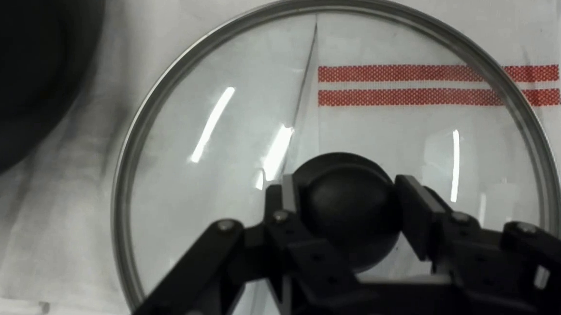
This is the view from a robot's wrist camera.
(1) Tell me the distance from the viewpoint to the point at (481,160). (Unit: millimeters) Answer in a sentence.
Solution: It's 209 mm away.
(2) Which is nearest the camera out of the pot @ (23,70) and the lid @ (211,190)? Tell me briefly.
Solution: Should be the pot.
(3) Who is nearer to the camera, the point at (191,290) or the point at (28,294)? Tell me briefly.
Solution: Looks like the point at (191,290).
(4) If I'm looking through this camera, how far away is the point at (296,37), in millimeters? Answer in a sentence.
Solution: The camera is 216 mm from the point at (296,37).
(5) Is the point at (313,254) further away from the camera than the point at (430,7)?
Solution: no
(6) How far into the scene is the point at (399,37), counting from the camera, in millimeters? Answer in a sentence.
Solution: The camera is 215 mm from the point at (399,37).
(7) Can you measure the point at (28,294) to the point at (399,37), in millimeters? Tell me briefly.
Solution: Estimated: 262 mm.
